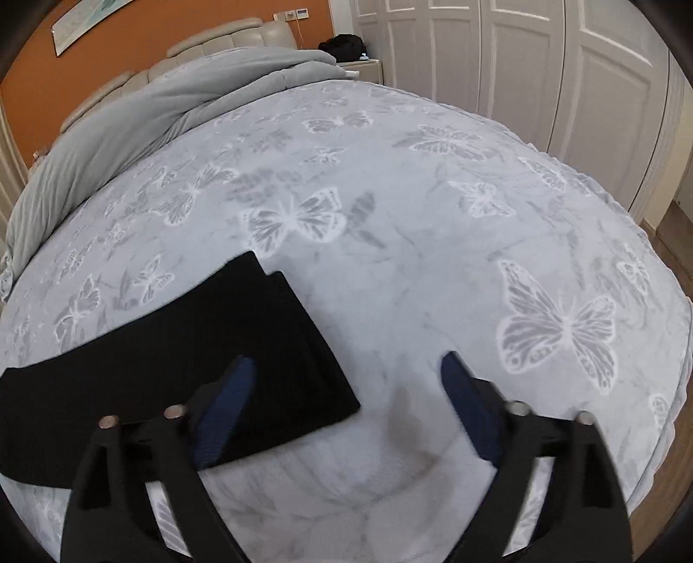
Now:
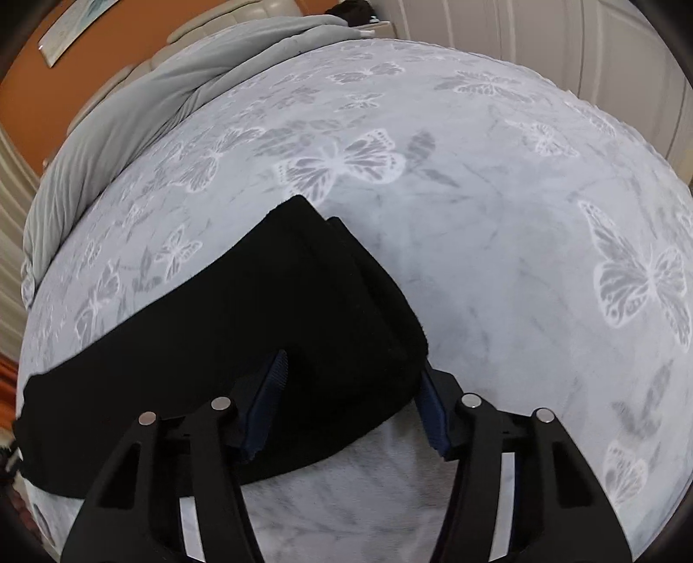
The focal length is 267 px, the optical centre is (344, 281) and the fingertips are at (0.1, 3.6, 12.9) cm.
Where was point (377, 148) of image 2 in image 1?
[326, 207]
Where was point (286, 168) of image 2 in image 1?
[249, 217]
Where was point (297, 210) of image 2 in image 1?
[248, 264]
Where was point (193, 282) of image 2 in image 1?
[165, 310]
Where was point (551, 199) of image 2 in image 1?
[470, 259]
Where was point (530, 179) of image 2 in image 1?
[455, 241]
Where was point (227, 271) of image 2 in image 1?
[191, 305]
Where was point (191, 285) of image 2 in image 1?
[163, 312]
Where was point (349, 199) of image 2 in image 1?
[293, 254]
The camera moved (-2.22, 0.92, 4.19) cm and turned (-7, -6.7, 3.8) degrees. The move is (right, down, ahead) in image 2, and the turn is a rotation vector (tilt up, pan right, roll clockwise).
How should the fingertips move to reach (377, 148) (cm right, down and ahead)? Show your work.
Match in image 1: (326, 207)
Lens distortion: too large to triangulate
Depth by eye ≈ 20.5 cm
Right of the camera ≈ 2.8 cm
Down from the camera ≈ -11.2 cm
From the fingertips = (right, down, depth) - fingertips = (2.8, -11.2, 20.5) - (0.1, 3.6, 12.9) = (2.7, -14.8, 7.6) cm
Between the fingers? no
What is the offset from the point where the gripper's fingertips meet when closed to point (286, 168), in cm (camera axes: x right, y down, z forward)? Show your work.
Match in image 1: (249, 217)
Lens distortion: too large to triangulate
Depth by eye ≈ 22.7 cm
Right of the camera ≈ -5.4 cm
Down from the camera ≈ -10.4 cm
From the fingertips = (right, down, depth) - fingertips = (-5.4, -10.4, 22.7) - (0.1, 3.6, 12.9) = (-5.5, -14.0, 9.8) cm
Between the fingers? no
